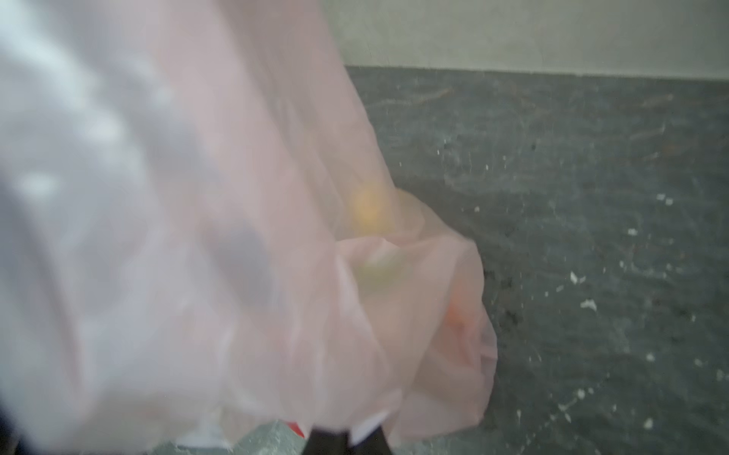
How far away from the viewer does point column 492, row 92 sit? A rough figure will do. It's roughly 43 centimeters from the lens.
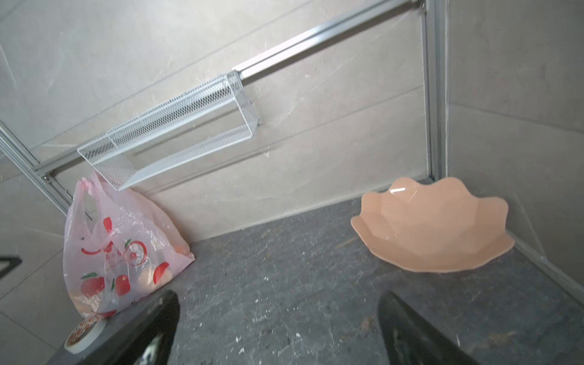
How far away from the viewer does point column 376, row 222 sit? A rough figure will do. It's roughly 48 centimeters from the lens.
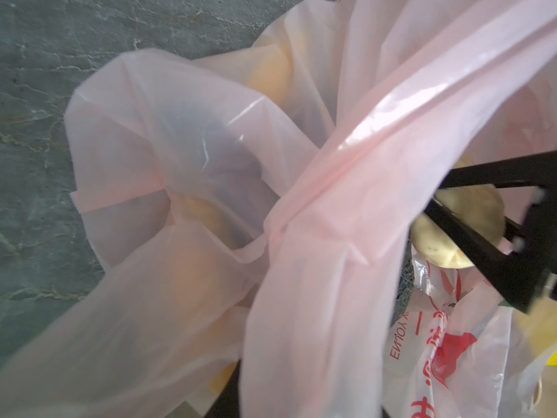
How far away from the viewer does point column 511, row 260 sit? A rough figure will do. It's roughly 10 centimeters from the lens.
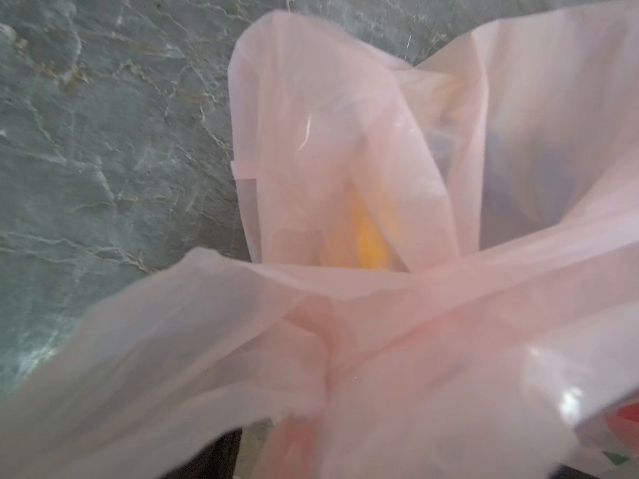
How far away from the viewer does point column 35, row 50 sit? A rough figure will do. It's roughly 9 centimeters from the lens.
